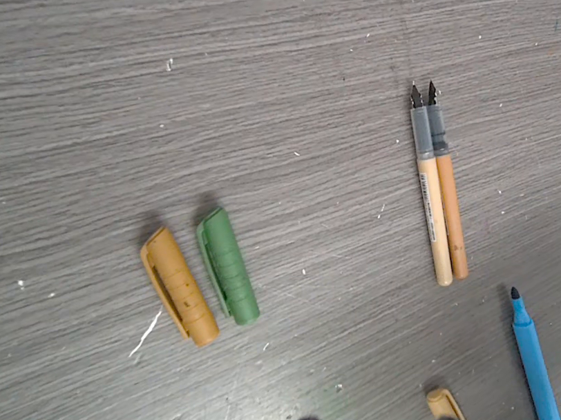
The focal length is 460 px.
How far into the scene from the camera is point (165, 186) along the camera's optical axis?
0.807 feet

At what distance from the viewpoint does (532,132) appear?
313 mm

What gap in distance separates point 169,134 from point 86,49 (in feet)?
0.16

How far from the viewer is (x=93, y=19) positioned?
23.1 cm

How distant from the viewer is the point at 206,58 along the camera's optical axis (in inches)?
9.68

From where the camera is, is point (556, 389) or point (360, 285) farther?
point (556, 389)

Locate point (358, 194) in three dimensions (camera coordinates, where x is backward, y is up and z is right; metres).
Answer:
(-0.276, 0.010, 0.049)

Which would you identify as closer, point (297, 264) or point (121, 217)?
point (121, 217)

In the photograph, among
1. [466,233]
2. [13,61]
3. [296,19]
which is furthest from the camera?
[466,233]

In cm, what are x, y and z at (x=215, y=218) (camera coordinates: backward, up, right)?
(-24.2, -0.3, -2.9)

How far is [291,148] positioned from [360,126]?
0.148ft

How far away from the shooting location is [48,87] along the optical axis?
0.23 m

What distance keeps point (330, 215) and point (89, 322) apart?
5.09 inches

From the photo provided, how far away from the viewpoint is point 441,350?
304 millimetres

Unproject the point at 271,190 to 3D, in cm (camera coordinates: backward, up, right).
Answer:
(-26.1, 1.1, -0.2)

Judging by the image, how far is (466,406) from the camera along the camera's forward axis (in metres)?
0.31

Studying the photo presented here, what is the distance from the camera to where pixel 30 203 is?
0.759 ft

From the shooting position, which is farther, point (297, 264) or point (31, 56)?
point (297, 264)

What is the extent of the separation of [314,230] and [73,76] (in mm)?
137

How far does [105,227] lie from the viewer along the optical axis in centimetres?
24.0

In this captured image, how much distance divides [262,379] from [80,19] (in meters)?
0.19

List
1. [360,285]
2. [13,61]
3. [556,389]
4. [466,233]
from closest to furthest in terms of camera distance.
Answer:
[13,61]
[360,285]
[466,233]
[556,389]

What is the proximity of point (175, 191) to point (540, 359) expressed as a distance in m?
0.27
